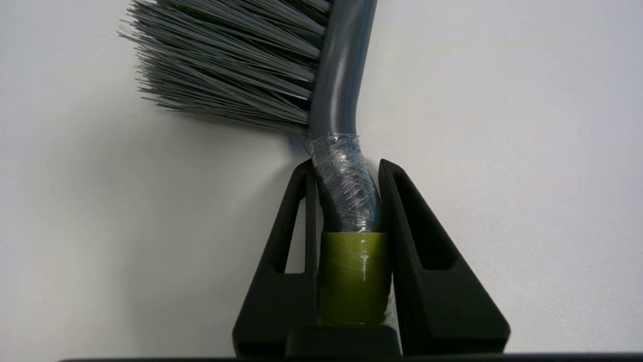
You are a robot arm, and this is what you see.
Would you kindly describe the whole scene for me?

A brush with grey bristles and a grey and green handle is seen against a plain, pale surface. Part of the handle is wrapped in a clear, shiny film. Two black gripper fingers are on either side of the handle at the bottom of the view.

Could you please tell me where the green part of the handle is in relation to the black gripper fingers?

Between the two fingers.

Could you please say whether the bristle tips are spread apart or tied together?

Spread apart.

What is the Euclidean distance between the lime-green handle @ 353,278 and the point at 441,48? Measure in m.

Approx. 0.113 m.

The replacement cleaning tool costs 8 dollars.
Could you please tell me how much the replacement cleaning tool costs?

The replacement cleaning tool costs 8 dollars.

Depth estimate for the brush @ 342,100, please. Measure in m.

Approx. 0.097 m.

